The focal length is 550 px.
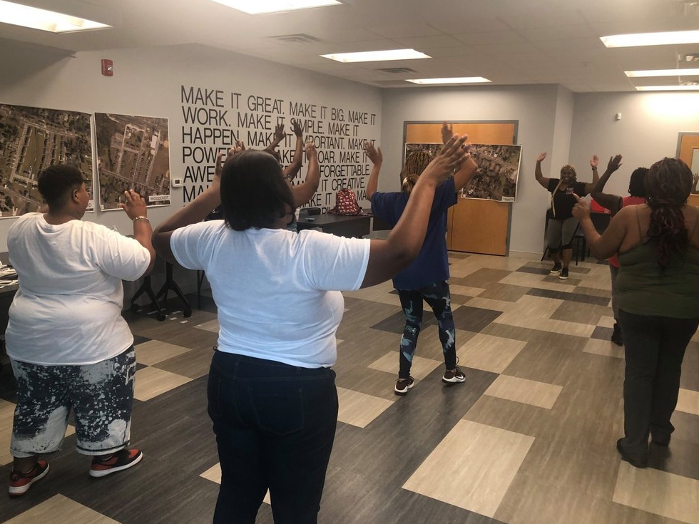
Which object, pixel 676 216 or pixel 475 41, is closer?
pixel 676 216

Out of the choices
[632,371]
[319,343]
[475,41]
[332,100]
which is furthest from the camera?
[332,100]

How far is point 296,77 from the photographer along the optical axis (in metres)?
7.35

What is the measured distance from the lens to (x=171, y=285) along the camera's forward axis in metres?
5.51

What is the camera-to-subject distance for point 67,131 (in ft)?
15.6

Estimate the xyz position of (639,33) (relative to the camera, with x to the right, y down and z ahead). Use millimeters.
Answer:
(2491, -1967, 4695)

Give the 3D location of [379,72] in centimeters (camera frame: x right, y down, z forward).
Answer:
(40, -257, 739)

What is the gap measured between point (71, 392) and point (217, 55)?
475 cm

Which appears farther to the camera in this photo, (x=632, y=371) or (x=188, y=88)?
(x=188, y=88)

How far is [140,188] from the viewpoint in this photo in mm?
5461

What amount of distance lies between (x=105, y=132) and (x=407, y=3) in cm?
299

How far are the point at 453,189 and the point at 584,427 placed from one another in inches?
63.1

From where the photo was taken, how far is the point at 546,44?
17.3ft

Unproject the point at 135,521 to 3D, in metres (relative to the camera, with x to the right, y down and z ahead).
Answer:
(-0.90, 1.10, 2.31)

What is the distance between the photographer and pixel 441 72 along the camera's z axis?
7.28 meters

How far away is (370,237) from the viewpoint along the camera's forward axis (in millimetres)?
8578

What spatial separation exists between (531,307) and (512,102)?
157 inches

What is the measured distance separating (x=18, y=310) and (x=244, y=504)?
146 centimetres

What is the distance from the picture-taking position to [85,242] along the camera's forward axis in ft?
7.47

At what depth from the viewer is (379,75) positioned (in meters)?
7.66

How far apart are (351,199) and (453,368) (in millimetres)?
4584

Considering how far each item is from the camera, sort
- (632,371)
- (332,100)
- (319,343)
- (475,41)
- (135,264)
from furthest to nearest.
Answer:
1. (332,100)
2. (475,41)
3. (632,371)
4. (135,264)
5. (319,343)

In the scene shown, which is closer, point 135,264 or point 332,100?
point 135,264
